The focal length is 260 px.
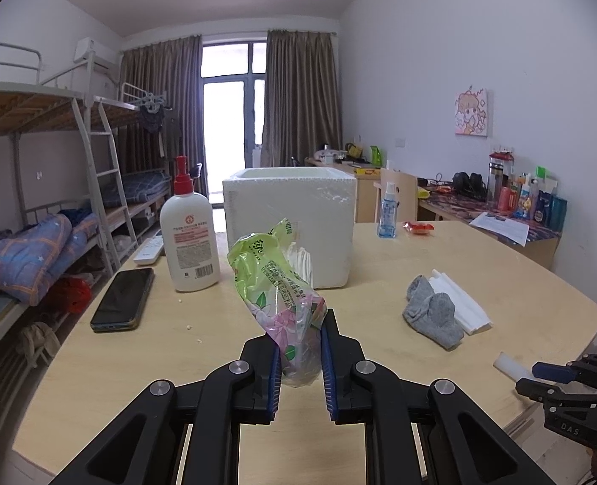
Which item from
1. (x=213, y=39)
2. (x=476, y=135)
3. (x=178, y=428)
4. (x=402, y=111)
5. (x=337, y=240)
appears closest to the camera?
(x=178, y=428)

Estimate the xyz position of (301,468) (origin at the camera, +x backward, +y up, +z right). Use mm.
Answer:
(-137, -165, 2)

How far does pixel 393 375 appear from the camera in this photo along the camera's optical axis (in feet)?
0.236

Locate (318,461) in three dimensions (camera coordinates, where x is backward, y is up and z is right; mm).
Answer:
(-143, -163, 14)

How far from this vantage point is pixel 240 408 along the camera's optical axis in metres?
0.064

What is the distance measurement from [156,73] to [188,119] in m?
0.978

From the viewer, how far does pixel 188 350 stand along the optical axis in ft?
0.836

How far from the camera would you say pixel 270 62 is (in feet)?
10.107

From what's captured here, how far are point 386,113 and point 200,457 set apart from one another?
271.0 cm

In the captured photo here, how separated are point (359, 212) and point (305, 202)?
5.255ft

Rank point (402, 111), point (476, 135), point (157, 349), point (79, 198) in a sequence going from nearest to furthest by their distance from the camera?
point (157, 349), point (476, 135), point (79, 198), point (402, 111)

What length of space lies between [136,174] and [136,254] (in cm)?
332.6

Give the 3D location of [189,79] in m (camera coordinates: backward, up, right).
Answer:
(-2.962, 2.342, -1.550)

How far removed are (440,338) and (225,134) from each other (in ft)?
12.748

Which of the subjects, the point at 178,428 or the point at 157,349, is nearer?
the point at 178,428

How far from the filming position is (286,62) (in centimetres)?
309.8

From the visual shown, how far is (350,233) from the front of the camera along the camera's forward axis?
350mm

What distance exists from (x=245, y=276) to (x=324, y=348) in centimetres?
4.5

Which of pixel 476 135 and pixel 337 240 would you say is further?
pixel 476 135

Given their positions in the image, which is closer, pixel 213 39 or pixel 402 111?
pixel 402 111

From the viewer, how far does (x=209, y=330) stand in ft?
0.950

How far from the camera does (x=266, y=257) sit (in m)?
0.113

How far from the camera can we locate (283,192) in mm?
323
